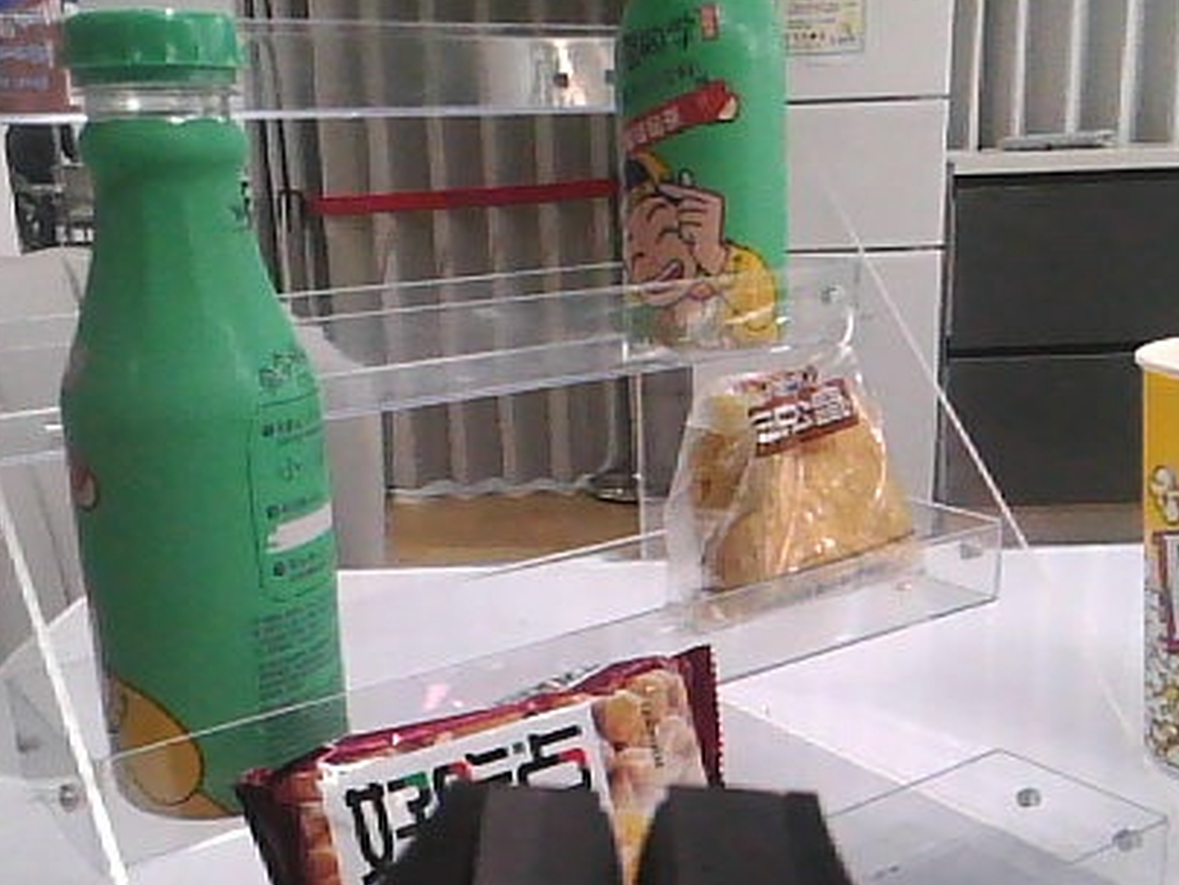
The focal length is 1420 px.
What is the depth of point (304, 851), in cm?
34.9
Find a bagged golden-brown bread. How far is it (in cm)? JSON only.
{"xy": [793, 487], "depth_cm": 50.5}
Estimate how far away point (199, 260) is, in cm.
35.4
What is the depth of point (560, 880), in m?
0.102
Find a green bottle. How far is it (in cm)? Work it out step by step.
Pixel: (211, 426)
Endpoints: (63, 426), (317, 392)
Size in the image = sqrt((317 - 63)^2 + (426 - 392)^2) = 256 px
Physical size: about 6.3 cm
Depth = focal length * physical size / size in the image = 1420 * 6.3 / 256 = 34.9 cm
